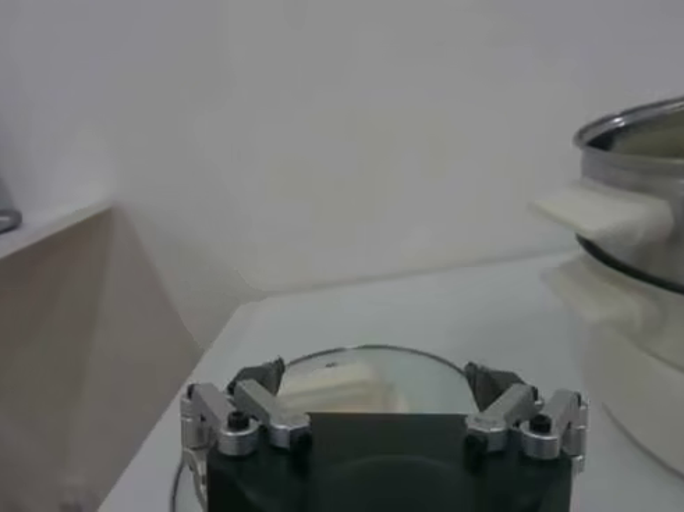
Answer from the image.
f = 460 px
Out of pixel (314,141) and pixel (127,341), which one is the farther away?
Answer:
pixel (127,341)
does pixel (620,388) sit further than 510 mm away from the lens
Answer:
no
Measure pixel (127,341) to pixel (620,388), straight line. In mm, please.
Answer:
772 mm
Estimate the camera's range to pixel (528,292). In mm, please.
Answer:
571 mm
